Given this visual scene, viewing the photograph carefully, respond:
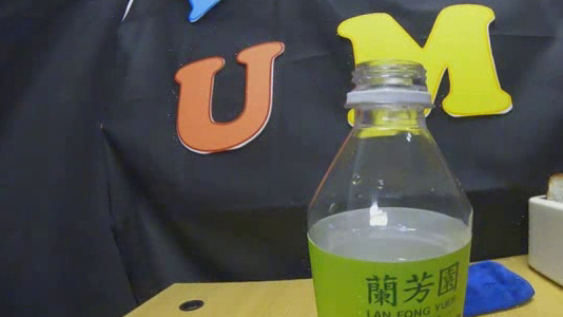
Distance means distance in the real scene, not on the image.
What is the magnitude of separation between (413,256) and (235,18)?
2.870 ft

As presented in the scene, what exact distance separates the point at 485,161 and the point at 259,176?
1.512ft

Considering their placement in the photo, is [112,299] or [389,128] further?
[112,299]

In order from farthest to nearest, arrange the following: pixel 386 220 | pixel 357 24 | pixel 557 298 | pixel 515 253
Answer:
pixel 357 24 > pixel 515 253 > pixel 557 298 > pixel 386 220

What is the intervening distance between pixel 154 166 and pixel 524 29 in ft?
3.036

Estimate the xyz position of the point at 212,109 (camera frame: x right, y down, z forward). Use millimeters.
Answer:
(-166, -133, 781)

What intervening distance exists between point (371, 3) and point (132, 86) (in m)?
0.664

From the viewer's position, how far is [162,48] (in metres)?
0.885

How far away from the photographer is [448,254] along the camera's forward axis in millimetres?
84

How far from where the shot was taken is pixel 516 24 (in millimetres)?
558

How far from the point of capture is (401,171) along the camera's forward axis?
9.6 cm

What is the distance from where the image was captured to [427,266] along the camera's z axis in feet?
0.273

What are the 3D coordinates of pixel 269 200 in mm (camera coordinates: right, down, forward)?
(-27, 97, 704)

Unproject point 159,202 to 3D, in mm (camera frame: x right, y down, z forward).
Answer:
(-308, 106, 799)

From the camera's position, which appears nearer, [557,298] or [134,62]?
[557,298]

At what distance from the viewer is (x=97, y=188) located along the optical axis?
2.666 feet

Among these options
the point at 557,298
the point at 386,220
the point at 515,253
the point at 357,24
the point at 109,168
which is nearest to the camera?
the point at 386,220

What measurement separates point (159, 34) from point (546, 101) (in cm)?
101.4

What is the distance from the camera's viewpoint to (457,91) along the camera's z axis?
593 mm

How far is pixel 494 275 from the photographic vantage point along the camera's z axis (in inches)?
16.71

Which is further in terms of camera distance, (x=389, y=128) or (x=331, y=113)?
(x=331, y=113)

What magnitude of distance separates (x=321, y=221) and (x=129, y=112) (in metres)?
0.908

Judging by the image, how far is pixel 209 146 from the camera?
77.1 centimetres
